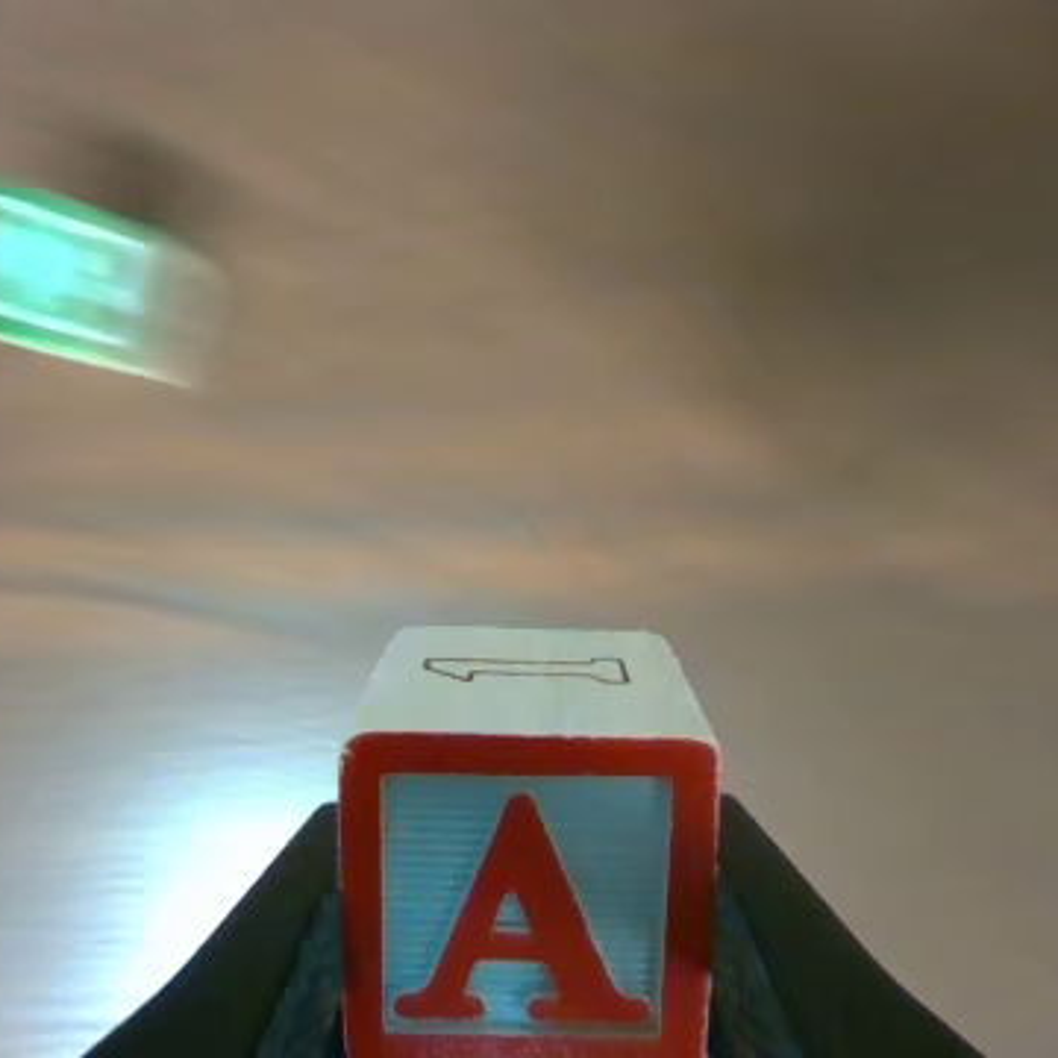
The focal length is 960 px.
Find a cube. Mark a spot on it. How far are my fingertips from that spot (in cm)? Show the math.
Where the fingertips would meet: at (509, 874), depth ≈ 9.5 cm
Cube: at (530, 753), depth ≈ 7.4 cm
Forward = object depth - fingertip depth = 7.4 - 9.5 = -2.1 cm
Right of the fingertips ≈ 0.2 cm
Down from the fingertips ≈ -1.7 cm
Distance = √(forward² + right² + down²) = √((-2.1)² + 0.2² + (-1.7)²) = 2.7 cm
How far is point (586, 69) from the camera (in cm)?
20.6
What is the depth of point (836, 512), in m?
0.20
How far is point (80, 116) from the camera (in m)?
0.22
